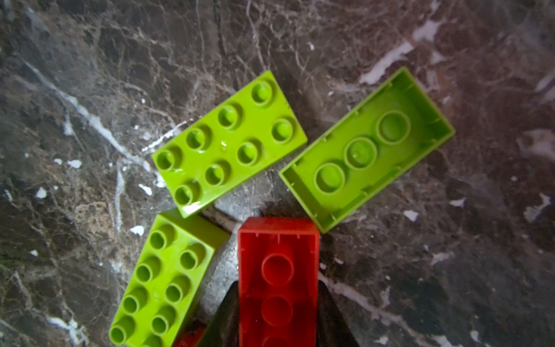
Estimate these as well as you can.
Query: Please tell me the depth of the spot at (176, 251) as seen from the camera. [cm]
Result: ~8.8 cm
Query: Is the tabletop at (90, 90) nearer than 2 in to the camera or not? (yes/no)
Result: no
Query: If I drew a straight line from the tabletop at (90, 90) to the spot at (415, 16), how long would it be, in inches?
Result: ~6.8 in
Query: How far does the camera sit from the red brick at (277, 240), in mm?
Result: ~80 mm
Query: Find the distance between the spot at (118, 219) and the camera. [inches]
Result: ~4.5 in
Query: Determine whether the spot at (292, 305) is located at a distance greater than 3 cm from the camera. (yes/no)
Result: yes
